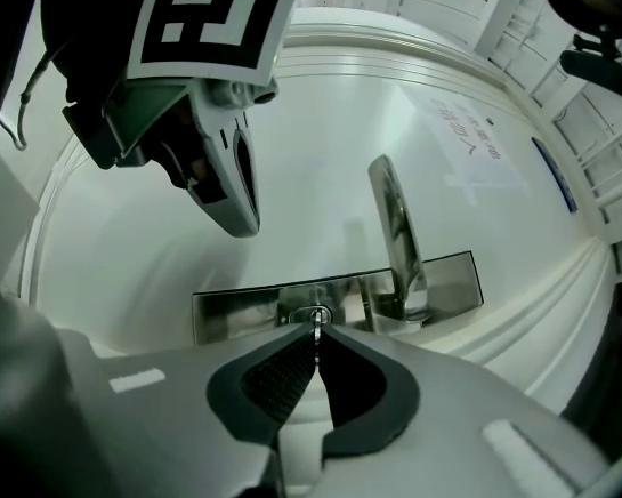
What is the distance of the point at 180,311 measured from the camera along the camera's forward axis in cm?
16.2

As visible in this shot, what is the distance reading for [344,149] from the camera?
0.695 ft

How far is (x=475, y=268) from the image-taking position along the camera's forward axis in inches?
6.20

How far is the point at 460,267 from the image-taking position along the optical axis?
159mm

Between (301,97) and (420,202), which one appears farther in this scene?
(301,97)

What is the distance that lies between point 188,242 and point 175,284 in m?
0.051

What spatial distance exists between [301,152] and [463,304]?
0.275 metres

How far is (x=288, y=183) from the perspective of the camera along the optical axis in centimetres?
19.9

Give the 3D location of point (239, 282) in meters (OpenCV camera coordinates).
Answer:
(-0.073, 0.034, 0.168)

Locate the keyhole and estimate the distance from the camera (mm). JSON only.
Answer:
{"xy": [309, 316], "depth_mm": 145}

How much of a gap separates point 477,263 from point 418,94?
0.382 m

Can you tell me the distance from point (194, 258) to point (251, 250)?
0.229 ft

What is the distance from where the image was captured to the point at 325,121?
0.753 feet

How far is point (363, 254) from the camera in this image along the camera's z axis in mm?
172

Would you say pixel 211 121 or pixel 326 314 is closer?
pixel 211 121

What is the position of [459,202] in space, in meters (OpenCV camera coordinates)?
(0.204, -0.062, 0.184)

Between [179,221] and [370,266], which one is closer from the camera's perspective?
[370,266]

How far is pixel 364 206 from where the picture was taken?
0.187 m
